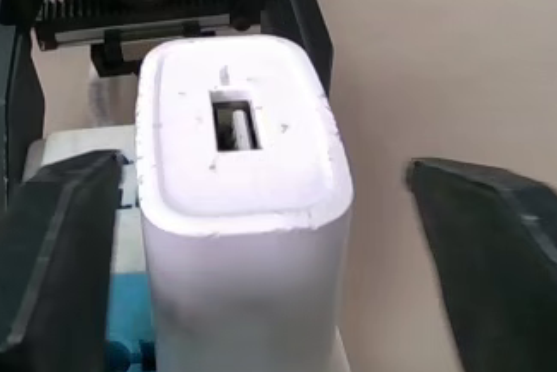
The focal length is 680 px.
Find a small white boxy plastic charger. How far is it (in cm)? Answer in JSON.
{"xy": [240, 153], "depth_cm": 8.9}
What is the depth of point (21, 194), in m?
0.090
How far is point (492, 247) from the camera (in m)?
0.081
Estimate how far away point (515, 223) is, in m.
0.076
